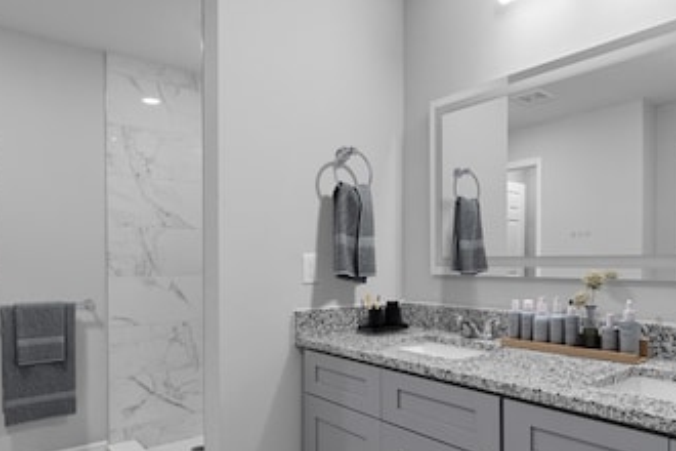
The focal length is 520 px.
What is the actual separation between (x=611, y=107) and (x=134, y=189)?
2774mm

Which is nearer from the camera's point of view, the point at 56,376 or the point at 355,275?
the point at 355,275

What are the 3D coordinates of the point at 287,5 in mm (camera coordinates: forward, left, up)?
(2166, 173, 862)

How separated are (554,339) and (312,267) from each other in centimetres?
99

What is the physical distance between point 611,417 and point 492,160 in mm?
1250

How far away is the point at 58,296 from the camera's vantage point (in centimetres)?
315

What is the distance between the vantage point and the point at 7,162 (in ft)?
10.0

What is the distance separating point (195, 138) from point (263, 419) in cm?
220

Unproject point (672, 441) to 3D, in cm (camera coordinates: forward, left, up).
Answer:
(90, -65, -42)

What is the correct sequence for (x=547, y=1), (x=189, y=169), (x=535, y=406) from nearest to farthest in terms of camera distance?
(x=535, y=406), (x=547, y=1), (x=189, y=169)

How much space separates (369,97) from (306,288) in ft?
2.98

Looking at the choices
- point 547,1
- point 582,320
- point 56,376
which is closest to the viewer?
point 582,320

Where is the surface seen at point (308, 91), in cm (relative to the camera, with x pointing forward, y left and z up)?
(219, 10, 54)

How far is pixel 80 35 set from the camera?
3.19 m

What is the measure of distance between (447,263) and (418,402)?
33.5 inches

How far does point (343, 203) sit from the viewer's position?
2136mm

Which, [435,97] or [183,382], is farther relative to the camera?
[183,382]

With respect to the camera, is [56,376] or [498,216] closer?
[498,216]

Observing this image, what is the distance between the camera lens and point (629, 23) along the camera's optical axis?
1617 mm

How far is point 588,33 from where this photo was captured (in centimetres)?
174

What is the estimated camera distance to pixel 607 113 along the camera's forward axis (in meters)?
1.66

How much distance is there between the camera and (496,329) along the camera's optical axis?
196 centimetres

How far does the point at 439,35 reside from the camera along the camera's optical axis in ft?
7.71
